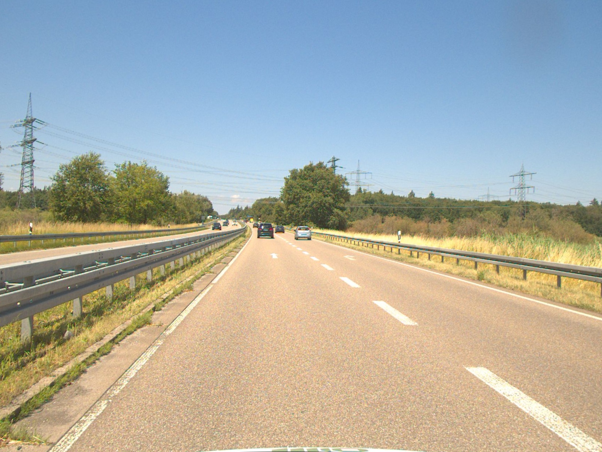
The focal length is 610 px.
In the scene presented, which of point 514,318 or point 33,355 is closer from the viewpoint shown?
point 33,355

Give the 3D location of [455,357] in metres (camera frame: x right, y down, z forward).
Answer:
(1.85, 1.51, 7.35)

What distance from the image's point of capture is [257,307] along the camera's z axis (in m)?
11.3

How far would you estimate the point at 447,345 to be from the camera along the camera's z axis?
8.08m

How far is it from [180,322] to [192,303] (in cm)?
231

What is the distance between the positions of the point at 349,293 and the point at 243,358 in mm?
7263

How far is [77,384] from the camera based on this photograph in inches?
229

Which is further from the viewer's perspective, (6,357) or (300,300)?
(300,300)

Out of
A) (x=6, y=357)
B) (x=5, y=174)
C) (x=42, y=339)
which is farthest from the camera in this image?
(x=5, y=174)

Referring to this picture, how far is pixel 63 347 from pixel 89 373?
34.9 inches

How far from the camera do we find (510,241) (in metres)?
26.9

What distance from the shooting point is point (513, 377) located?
6.40 meters

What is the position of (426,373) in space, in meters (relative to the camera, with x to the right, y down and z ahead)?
(1.35, 1.51, 6.54)

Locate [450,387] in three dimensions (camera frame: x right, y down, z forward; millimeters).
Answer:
(1474, 1511, 6019)

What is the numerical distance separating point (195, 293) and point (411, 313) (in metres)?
5.10

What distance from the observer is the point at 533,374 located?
656 cm

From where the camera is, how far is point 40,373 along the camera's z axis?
18.6ft

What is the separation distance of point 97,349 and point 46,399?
1.90 meters

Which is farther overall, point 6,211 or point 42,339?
point 6,211

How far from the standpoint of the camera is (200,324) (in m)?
9.29

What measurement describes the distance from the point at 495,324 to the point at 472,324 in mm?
439

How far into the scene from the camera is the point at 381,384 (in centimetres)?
604

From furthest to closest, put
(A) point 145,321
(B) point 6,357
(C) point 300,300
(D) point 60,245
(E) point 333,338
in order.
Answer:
(D) point 60,245 → (C) point 300,300 → (A) point 145,321 → (E) point 333,338 → (B) point 6,357
